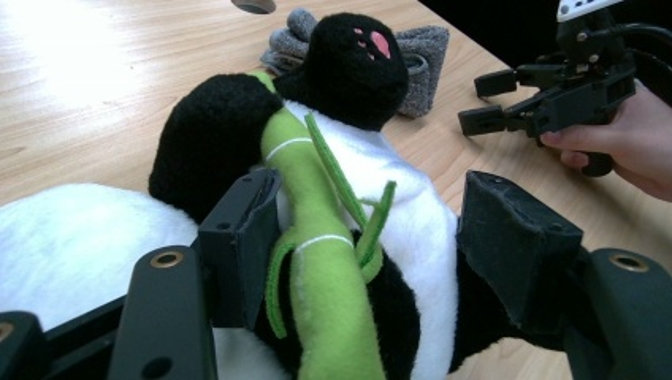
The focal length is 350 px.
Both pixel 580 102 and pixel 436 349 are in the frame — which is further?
pixel 580 102

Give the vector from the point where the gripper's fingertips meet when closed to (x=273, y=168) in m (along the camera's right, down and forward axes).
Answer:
(-0.031, -0.015, 0.002)

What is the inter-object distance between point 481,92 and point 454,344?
33.0 cm

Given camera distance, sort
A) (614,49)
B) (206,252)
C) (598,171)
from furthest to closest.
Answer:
(598,171) → (614,49) → (206,252)

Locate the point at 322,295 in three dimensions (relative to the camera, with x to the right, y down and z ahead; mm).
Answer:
(-3, 25, 82)

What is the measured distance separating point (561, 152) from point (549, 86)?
9.1 cm

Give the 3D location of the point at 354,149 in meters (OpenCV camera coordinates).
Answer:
(0.007, -0.016, 0.133)

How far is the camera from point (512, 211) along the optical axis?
7.8 cm

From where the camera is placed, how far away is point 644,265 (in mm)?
61

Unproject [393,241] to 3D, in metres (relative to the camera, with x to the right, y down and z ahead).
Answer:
(0.020, 0.018, 0.119)

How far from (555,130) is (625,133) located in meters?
0.06

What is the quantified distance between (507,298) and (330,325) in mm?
41

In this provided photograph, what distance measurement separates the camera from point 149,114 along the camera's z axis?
0.25 meters

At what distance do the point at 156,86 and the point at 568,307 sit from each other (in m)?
0.29

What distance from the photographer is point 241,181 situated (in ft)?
0.30

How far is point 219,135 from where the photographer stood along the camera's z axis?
117 millimetres

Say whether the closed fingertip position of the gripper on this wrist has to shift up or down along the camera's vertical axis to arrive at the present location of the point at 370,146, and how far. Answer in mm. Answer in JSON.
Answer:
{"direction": "up", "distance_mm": 25}

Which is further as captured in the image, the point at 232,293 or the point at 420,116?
the point at 420,116

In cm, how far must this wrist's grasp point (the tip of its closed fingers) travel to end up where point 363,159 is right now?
2.6

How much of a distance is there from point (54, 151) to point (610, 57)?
1.313 ft

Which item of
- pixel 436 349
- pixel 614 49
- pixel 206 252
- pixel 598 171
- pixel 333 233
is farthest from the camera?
pixel 598 171

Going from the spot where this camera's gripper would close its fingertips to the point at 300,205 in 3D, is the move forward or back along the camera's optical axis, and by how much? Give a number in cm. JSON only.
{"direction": "back", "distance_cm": 2.3}

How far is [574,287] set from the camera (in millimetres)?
65

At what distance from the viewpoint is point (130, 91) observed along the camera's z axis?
0.834 ft

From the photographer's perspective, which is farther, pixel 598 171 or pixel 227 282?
pixel 598 171

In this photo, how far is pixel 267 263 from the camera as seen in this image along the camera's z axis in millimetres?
86

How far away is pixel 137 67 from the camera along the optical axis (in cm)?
26.9
